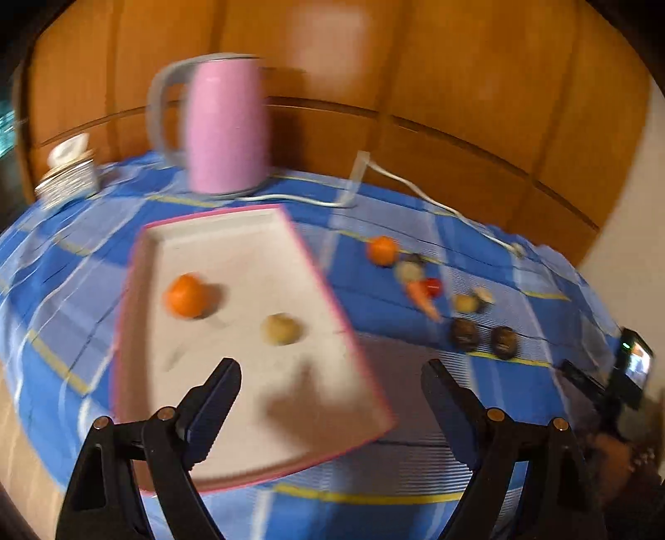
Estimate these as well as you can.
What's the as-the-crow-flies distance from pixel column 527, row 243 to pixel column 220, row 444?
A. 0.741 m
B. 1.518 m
A
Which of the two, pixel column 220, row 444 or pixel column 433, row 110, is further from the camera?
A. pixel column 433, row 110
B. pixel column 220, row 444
A
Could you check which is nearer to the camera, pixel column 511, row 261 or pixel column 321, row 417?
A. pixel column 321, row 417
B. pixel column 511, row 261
A
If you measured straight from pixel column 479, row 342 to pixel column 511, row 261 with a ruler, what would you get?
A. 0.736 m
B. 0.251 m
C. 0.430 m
B
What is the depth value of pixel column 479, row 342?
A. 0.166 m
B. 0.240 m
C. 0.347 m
B
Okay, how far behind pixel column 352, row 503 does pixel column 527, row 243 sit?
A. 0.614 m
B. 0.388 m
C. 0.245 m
B
